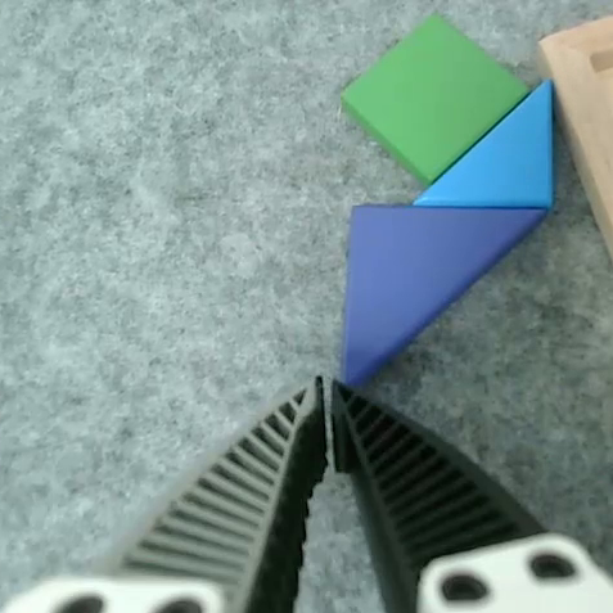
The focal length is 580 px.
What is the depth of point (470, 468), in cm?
9.4
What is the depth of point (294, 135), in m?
0.161
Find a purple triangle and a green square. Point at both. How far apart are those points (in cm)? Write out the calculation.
Purple triangle: at (415, 257), depth: about 14.0 cm
Green square: at (436, 93), depth: about 14.9 cm
Gap across the image: about 4.3 cm
Depth gap = 14.9 - 14.0 = 0.9 cm
Distance = sqrt(gap across the image^2 + depth gap^2) = sqrt(4.3^2 + 0.9^2) = 4.4 cm
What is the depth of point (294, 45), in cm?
16.8
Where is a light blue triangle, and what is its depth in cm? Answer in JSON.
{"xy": [508, 170], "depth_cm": 14.2}
